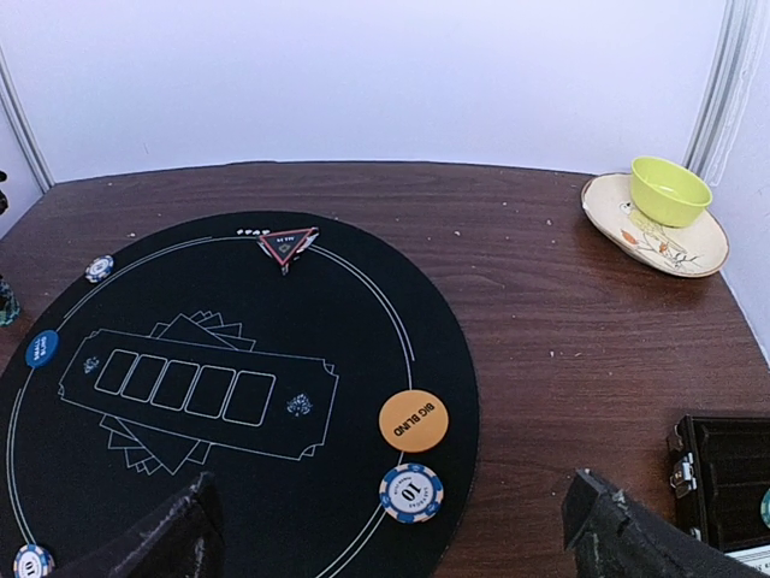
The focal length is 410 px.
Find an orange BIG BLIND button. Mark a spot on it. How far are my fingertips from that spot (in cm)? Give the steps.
Where the fingertips would meet: pixel (397, 504), depth ≈ 9.2 cm
Orange BIG BLIND button: pixel (413, 418), depth ≈ 27.7 cm
Ahead = object depth - fingertip depth = 27.7 - 9.2 = 18.5 cm
Right of the fingertips ≈ 1.4 cm
Down from the fingertips ≈ 3.9 cm
Distance = √(ahead² + right² + down²) = √(18.5² + 1.4² + 3.9²) = 19.0 cm
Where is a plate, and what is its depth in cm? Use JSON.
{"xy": [691, 252], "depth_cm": 38.6}
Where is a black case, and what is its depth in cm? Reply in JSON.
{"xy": [720, 454], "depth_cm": 21.1}
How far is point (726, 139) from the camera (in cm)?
41.4
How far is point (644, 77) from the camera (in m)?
0.427
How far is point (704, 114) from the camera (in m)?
0.430
